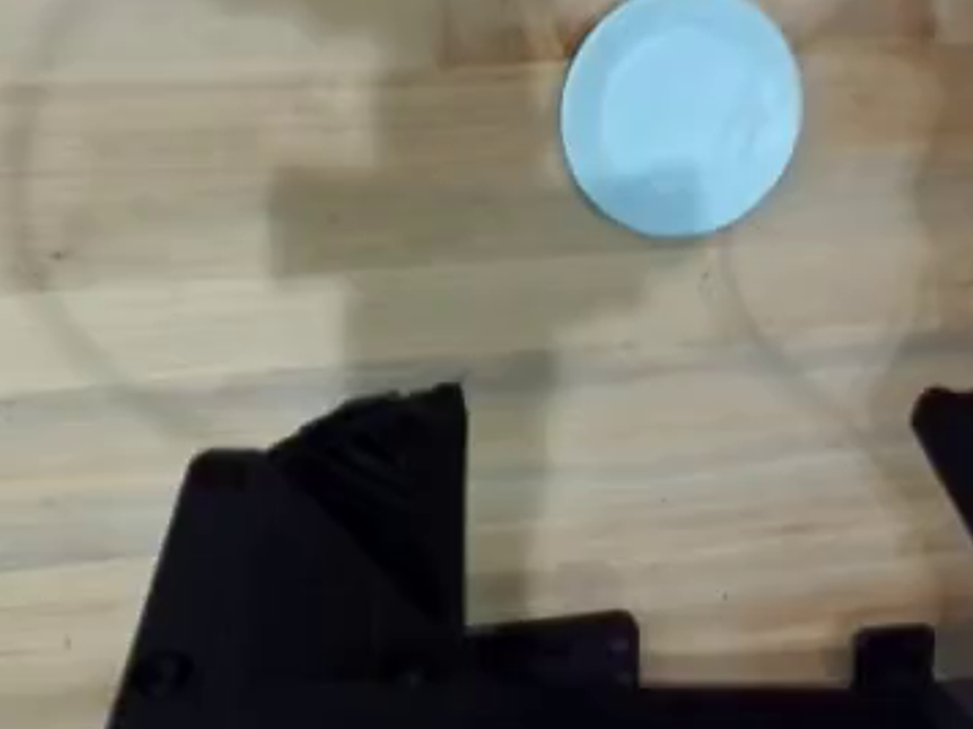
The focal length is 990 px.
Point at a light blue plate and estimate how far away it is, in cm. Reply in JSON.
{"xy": [681, 110], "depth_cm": 46.1}
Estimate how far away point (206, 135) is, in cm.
44.1
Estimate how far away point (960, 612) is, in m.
0.564
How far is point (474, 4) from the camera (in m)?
0.443
